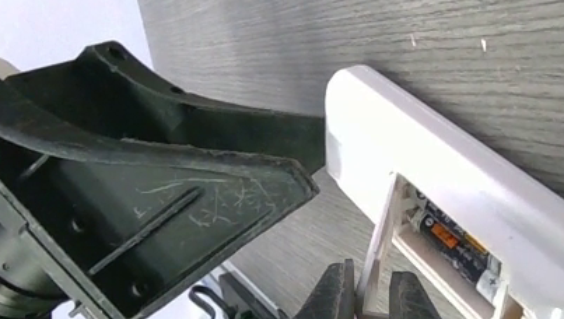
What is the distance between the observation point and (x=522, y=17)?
14.6 cm

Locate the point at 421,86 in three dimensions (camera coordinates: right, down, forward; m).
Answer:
(0.046, -0.024, 0.195)

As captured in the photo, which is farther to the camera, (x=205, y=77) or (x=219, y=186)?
(x=205, y=77)

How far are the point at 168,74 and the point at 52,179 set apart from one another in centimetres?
35.9

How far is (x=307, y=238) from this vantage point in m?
0.332

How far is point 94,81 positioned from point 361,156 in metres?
0.137

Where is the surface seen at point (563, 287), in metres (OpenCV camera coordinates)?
(0.063, 0.029, 0.126)

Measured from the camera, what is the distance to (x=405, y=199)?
0.582 feet

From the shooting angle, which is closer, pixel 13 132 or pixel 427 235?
pixel 427 235

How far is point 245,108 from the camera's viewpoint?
0.264 metres

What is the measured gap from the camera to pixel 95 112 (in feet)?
0.906

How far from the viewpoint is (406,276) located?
0.133 metres

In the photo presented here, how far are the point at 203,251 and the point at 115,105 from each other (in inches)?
3.76

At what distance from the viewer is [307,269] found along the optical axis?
1.127 feet

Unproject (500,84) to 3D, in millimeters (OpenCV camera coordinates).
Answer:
(59, -20, 158)

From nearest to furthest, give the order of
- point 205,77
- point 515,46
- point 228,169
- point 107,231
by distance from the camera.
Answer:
point 515,46
point 228,169
point 107,231
point 205,77

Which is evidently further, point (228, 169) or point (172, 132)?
point (172, 132)

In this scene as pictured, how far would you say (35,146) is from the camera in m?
0.209

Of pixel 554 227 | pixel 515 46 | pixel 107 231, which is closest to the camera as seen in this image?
pixel 554 227

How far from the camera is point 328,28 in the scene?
0.249 metres

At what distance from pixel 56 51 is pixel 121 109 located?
1.409ft

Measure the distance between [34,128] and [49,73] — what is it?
0.062 m

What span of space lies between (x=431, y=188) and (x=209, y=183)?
79 mm
